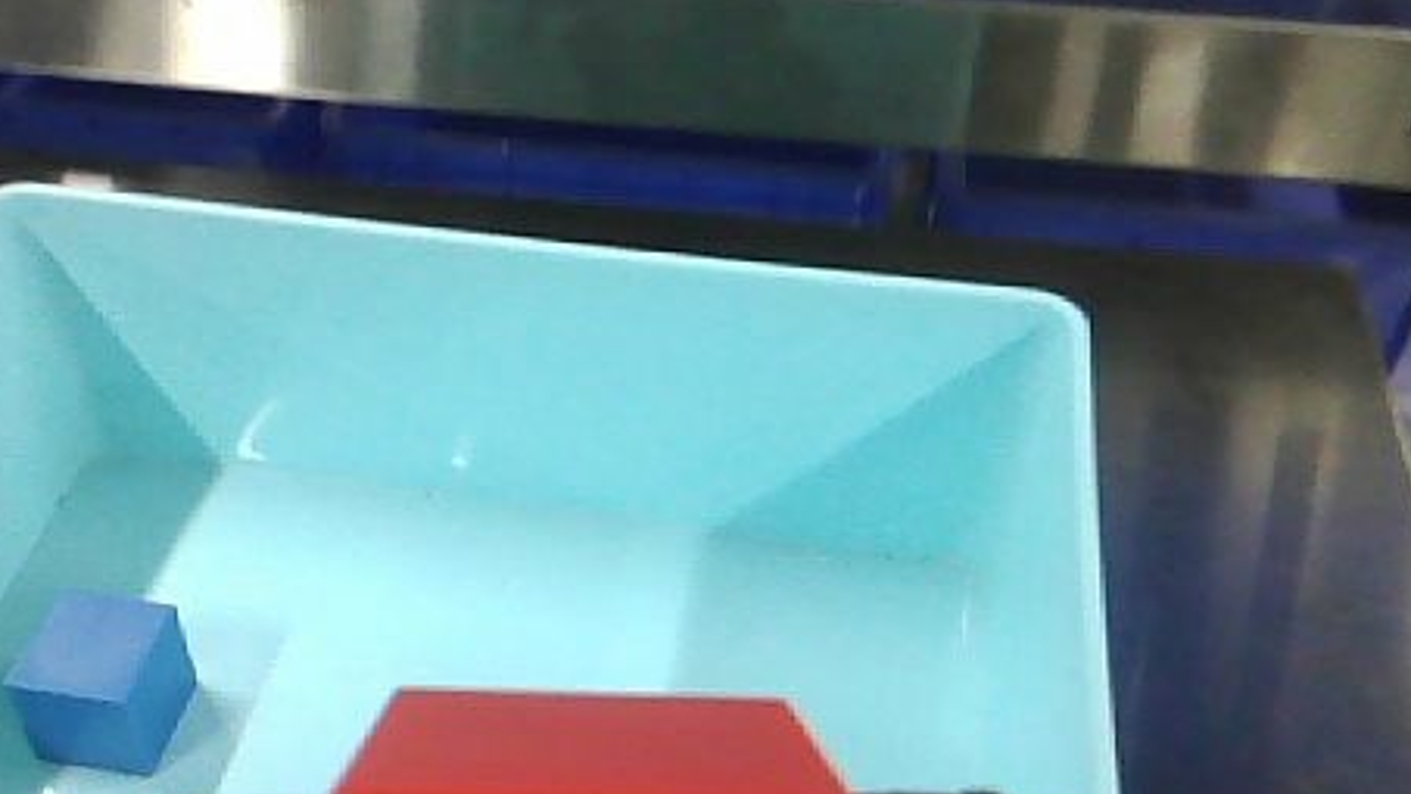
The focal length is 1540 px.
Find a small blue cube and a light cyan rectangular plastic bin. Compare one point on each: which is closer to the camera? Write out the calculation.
Small blue cube: pixel (98, 680), depth ~ 40.3 cm
Light cyan rectangular plastic bin: pixel (518, 365), depth ~ 46.2 cm
Depths: 40.3 < 46.2
Closer to the camera: small blue cube
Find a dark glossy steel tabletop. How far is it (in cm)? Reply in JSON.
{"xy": [1328, 723], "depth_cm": 44.3}
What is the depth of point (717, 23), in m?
0.553
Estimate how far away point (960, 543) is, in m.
0.470
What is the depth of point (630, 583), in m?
0.469
